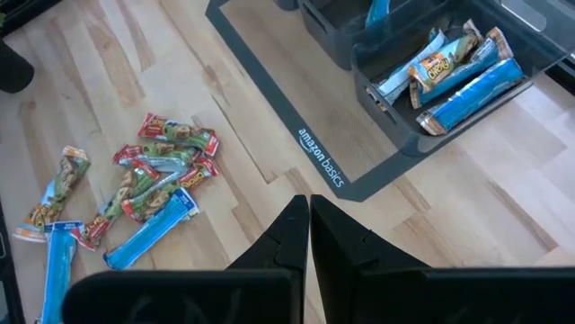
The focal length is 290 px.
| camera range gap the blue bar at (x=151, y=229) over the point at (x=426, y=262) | 49 mm |
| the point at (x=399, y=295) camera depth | 44 mm |
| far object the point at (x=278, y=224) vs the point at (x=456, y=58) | the point at (x=456, y=58) |
